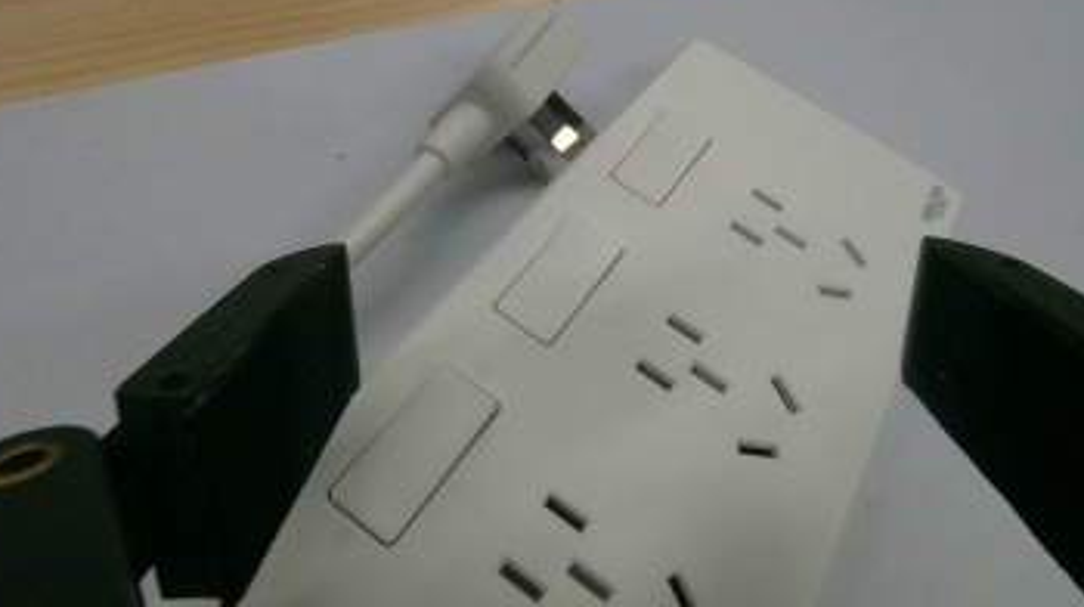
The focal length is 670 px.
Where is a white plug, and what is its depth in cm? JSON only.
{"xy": [493, 103], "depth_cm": 15.7}
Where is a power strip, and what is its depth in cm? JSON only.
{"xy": [599, 447], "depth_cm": 11.9}
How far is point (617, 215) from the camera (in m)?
0.149
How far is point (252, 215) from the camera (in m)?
0.162
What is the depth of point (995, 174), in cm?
22.2
